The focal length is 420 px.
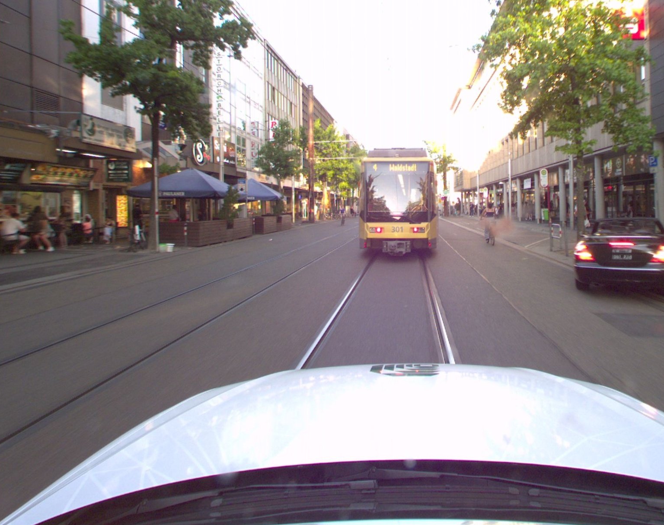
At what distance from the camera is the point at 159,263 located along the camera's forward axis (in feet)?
43.7

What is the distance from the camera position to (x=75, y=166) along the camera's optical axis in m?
18.4

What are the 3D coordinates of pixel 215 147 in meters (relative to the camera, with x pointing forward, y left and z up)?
(24.88, 6.50, 6.62)

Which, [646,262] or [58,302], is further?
[58,302]

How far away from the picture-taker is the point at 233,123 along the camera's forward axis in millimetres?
33365

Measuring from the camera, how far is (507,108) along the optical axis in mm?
12526

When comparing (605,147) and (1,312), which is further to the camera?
(605,147)

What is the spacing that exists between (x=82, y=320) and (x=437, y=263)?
753 centimetres

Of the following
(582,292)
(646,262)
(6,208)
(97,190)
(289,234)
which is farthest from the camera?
(289,234)

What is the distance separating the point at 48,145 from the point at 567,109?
53.8ft

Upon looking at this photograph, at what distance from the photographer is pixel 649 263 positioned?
602 centimetres

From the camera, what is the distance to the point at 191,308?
282 inches

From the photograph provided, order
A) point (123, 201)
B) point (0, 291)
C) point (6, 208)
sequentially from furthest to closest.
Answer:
point (123, 201) → point (6, 208) → point (0, 291)

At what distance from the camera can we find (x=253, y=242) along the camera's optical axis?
19.6 meters

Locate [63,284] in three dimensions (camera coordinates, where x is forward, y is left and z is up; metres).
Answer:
(10.09, 5.53, -0.36)

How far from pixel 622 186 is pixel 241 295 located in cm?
3063

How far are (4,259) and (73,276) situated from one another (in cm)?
455

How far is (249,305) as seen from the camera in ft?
23.2

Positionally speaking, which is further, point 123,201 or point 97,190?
point 123,201

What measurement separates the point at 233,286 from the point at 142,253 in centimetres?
784

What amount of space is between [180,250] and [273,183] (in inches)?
751

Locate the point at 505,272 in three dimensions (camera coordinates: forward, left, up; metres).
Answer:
(9.27, -4.05, -0.24)

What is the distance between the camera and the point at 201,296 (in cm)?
809
